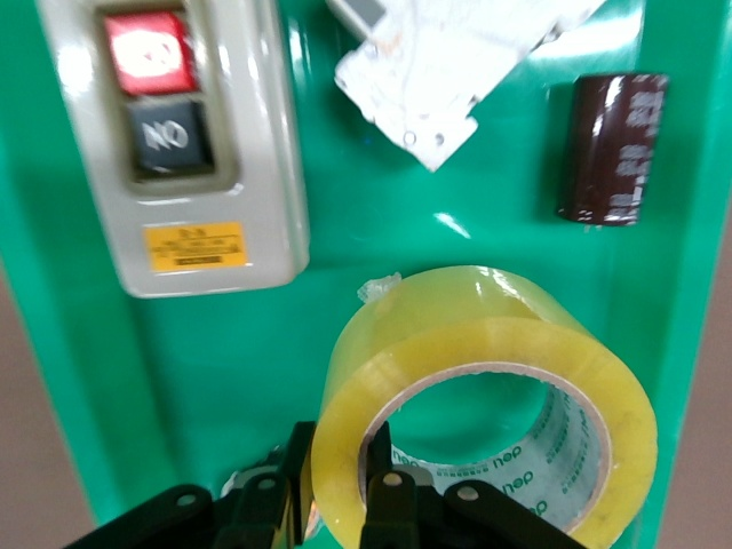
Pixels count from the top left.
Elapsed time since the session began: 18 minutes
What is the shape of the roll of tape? A ring.
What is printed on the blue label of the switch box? The label is orange-yellow, not blue.
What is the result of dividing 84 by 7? Twelve.
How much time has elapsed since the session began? A total of 18 minutes has elapsed since the session began.
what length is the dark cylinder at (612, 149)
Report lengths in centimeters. 5.0 centimetres
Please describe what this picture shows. A robotic gripper is positioned at a roll of tape in a tray that also holds a switch box with two buttons, a dark cylindrical component and a pale, irregular object.
